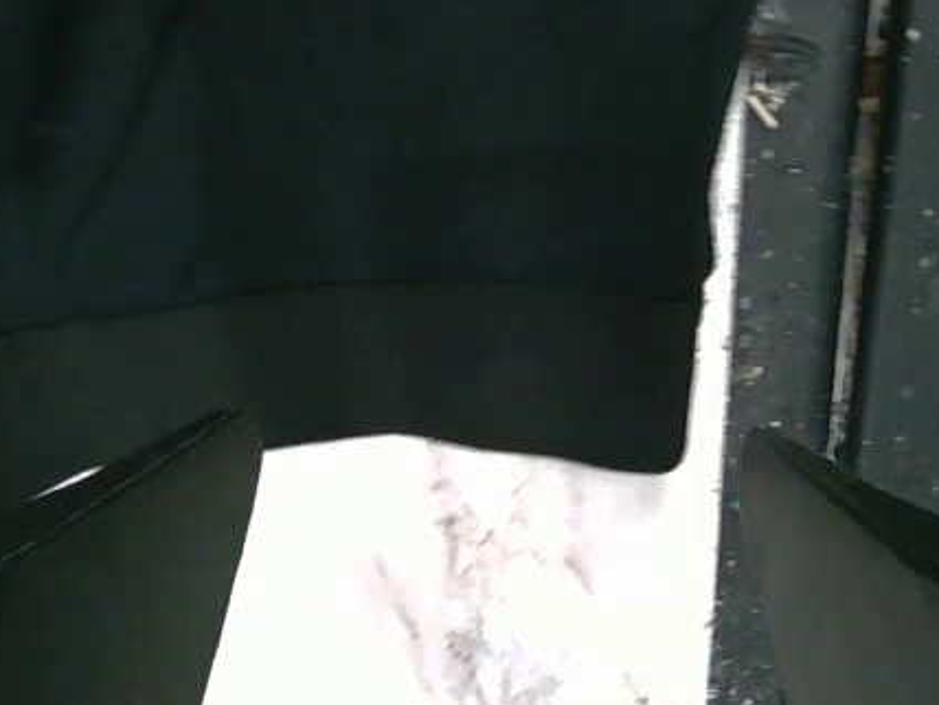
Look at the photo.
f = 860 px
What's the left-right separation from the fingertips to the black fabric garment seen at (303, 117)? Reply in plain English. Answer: I need to move sideways to line up with the black fabric garment seen at (303, 117), and the move is 0.035 metres left.
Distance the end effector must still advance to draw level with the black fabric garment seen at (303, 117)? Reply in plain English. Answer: The gripper's remaining advance to be level with the black fabric garment seen at (303, 117) is 0.058 metres.
